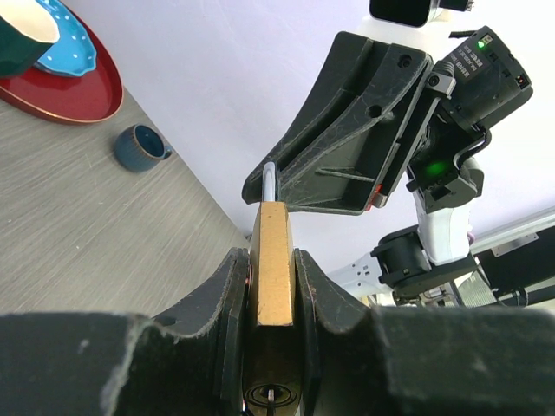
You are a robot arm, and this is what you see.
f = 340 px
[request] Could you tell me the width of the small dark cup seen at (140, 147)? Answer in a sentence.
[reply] To grasp the small dark cup seen at (140, 147), the gripper must open about 93 millimeters.
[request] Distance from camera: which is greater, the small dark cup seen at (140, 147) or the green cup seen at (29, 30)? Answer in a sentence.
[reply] When the small dark cup seen at (140, 147) and the green cup seen at (29, 30) are compared by camera distance, the farther is the small dark cup.
